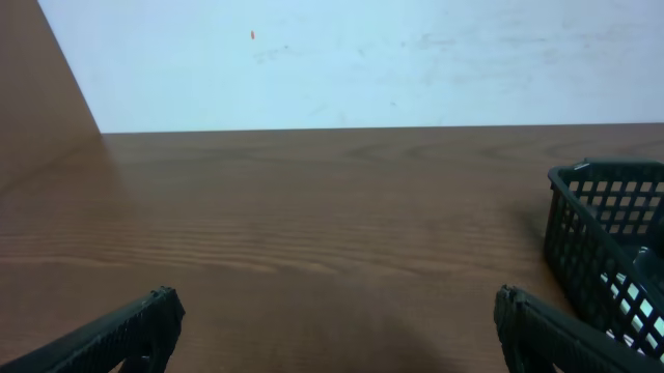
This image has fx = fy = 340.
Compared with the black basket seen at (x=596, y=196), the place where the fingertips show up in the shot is lower.
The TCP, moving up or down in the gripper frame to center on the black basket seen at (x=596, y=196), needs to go 7.2 centimetres down.
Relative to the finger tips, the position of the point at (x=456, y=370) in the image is lower.
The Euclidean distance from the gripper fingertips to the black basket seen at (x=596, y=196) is 32.6 centimetres.
